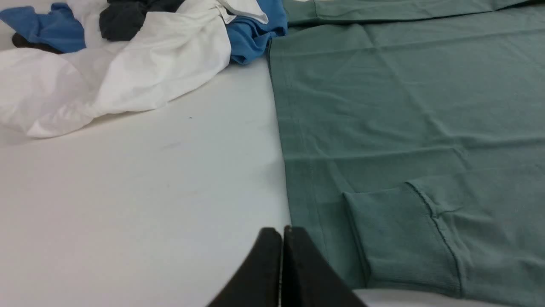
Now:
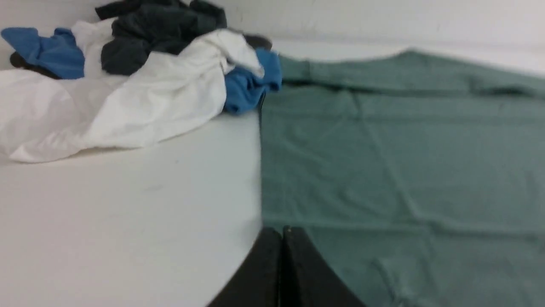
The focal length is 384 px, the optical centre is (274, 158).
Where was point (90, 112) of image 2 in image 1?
[97, 81]
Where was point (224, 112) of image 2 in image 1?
[231, 64]
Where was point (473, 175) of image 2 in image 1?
[503, 88]
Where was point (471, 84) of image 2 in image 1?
[492, 2]
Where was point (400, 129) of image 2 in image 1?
[419, 54]
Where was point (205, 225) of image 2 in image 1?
[227, 172]
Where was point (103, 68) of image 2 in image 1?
[103, 36]
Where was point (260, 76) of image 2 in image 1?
[264, 22]
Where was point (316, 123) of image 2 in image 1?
[329, 62]
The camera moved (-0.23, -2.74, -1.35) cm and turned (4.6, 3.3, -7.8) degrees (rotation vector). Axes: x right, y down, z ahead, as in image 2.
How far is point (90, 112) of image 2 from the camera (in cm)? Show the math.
Match in image 1: (97, 81)
Lens distortion: small
With the camera's turn undone = (97, 81) rotated by (-4.6, -3.3, 7.8) degrees = (83, 86)
Parallax in y = 86 - 112 = -26 px
Pixels from centre = 86 - 158 = -72 px
Depth = (focal length × move down - pixels from centre × move ahead) / parallax = (384 × (-2.74) - (-72) × (-1.35)) / (-26) = (-1052.16 - 97.2) / (-26) = -1149.36 / (-26) = 44.2 cm
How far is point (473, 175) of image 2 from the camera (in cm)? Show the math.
Match in image 1: (503, 88)
Lens distortion: small
With the camera's turn undone = (503, 88) rotated by (-4.6, -3.3, 7.8) degrees = (477, 150)
Parallax in y = 150 - 175 = -25 px
Pixels from centre = 150 - 158 = -8 px
Depth = (focal length × move down - pixels from centre × move ahead) / parallax = (384 × (-2.74) - (-8) × (-1.35)) / (-25) = (-1052.16 - 10.8) / (-25) = -1062.96 / (-25) = 42.5 cm
